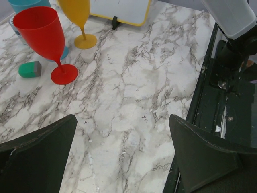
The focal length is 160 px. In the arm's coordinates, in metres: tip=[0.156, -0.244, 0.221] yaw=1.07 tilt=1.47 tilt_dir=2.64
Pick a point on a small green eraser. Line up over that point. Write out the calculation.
Small green eraser: pixel (30, 69)
Going straight down, the gripper lands at: (126, 164)
Error right in the image ~ -0.264 m
Error up in the image ~ 0.236 m
Image right, in the arm's axes = (cos(yaw), sin(yaw)) = (cos(1.07), sin(1.07)) = (0.480, 0.877)
Image up, in the arm's axes = (-sin(yaw), cos(yaw)) = (-0.877, 0.480)
Move = error right * image right + error up * image up = -0.264 * (0.480, 0.877) + 0.236 * (-0.877, 0.480) = (-0.334, -0.118) m
New position = tip + move = (0.156, -0.244) + (-0.334, -0.118) = (-0.178, -0.362) m
Distance to move = sqrt((-0.334)**2 + (-0.118)**2) = 0.354 m
Lined up before moving (within 0.02 m)? 0.354 >= 0.02, so no
